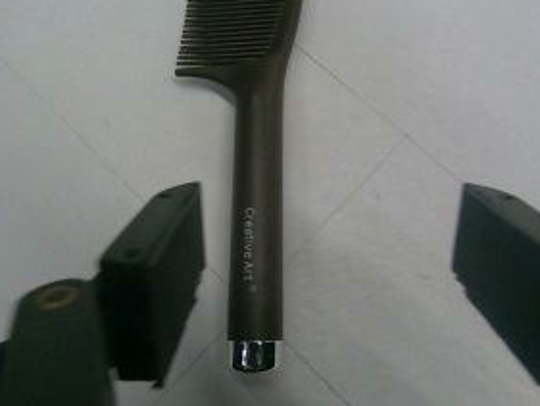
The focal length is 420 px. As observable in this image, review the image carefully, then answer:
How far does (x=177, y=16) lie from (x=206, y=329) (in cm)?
13.5

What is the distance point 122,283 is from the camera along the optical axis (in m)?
0.069

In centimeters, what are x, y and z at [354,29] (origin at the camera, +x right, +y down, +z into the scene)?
(3.7, -7.6, 18.0)

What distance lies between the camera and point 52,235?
16.9 centimetres

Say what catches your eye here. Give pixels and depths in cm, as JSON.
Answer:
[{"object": "comb", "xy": [256, 154], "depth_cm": 15.4}]

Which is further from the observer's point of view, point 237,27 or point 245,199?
point 237,27

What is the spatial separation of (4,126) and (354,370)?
0.172m

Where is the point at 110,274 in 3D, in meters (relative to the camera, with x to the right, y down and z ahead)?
(-0.026, 0.011, 0.069)

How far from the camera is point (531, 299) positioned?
0.235ft

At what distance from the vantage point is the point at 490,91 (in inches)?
6.71

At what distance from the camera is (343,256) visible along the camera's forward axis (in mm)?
161

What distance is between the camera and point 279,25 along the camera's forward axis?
0.173 metres

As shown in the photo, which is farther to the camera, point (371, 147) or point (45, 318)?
point (371, 147)

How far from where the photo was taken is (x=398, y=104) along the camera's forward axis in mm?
172

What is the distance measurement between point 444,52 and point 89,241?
167 mm

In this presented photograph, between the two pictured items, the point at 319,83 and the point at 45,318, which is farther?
the point at 319,83

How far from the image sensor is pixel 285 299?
0.159m

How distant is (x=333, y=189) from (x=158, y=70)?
9.1 centimetres
